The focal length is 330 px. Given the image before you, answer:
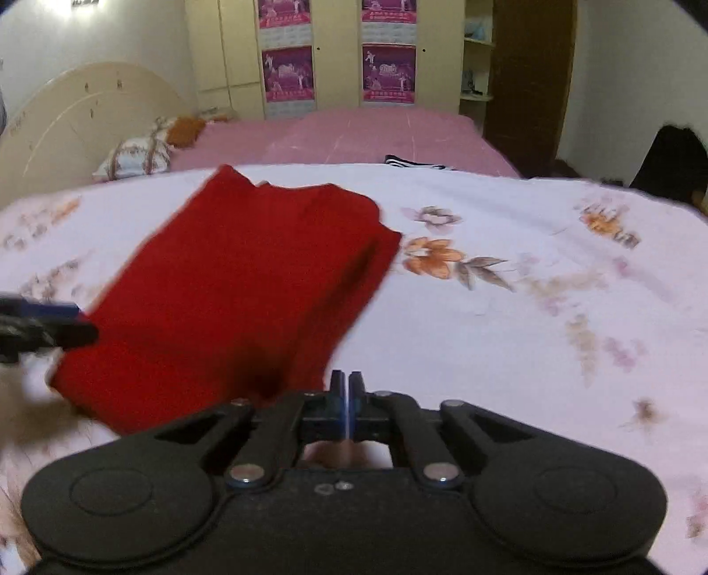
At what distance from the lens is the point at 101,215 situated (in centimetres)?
39.1

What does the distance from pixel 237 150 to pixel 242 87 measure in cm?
119.3

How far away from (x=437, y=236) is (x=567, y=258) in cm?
14.3

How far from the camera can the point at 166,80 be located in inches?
64.47

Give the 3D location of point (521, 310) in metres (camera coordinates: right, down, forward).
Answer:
(0.140, 0.006, 0.240)

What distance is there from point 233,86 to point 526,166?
258.6cm

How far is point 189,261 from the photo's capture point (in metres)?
0.26

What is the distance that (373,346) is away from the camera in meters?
0.22

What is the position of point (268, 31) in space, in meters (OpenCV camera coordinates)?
(-0.573, -1.968, 1.740)

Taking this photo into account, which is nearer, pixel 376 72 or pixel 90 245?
pixel 90 245

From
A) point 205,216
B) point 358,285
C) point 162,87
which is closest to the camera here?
point 358,285

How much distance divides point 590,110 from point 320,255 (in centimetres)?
323.3

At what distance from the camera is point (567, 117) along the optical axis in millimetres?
2338

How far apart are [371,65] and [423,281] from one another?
2.39 meters

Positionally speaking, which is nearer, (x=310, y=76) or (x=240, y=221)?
(x=240, y=221)

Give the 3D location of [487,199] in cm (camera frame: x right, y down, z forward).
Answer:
(17.1, -12.6, 36.6)

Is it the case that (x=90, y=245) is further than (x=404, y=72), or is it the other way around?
(x=404, y=72)

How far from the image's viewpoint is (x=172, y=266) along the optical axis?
10.13 inches

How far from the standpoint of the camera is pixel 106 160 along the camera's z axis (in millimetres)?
1119

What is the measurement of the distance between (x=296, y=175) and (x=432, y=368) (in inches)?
12.82

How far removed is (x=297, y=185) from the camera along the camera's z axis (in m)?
0.39

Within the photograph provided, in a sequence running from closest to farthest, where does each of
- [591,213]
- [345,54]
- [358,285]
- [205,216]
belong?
[358,285], [205,216], [591,213], [345,54]

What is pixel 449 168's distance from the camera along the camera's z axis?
98.7 centimetres
